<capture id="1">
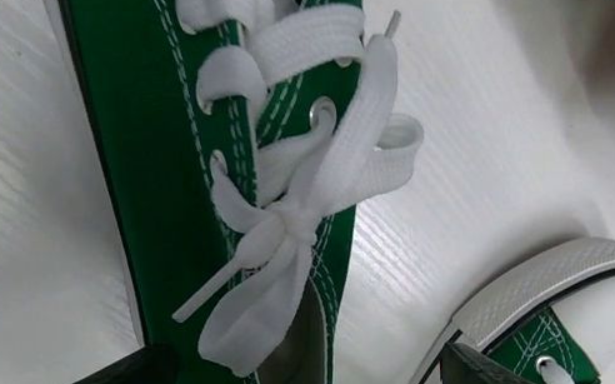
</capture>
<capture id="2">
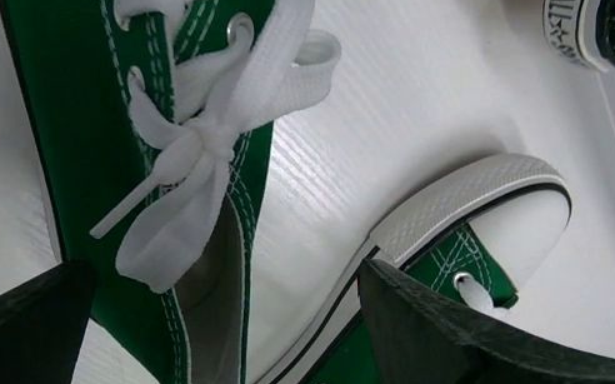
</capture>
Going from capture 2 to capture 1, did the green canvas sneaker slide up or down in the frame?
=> down
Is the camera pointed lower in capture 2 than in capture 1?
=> yes
